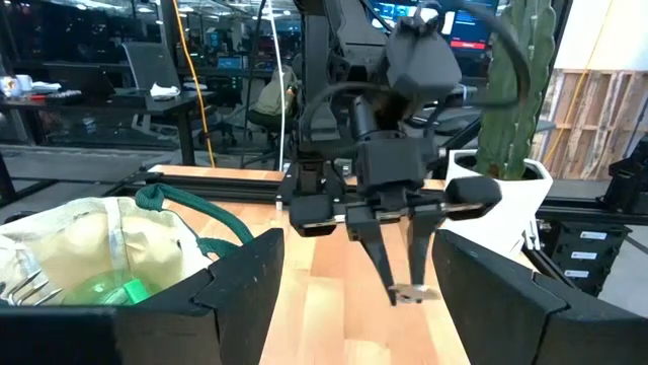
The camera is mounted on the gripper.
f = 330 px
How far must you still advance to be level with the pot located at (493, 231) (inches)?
12.5 in

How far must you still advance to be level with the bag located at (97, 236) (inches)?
5.9 in

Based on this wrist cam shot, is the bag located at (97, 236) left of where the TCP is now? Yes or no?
yes

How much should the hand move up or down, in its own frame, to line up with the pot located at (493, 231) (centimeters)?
16.3 cm down

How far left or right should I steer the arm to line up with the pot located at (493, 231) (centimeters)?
22.5 cm right

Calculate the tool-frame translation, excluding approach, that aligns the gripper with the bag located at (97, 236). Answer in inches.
8.2 in left and 3.2 in down

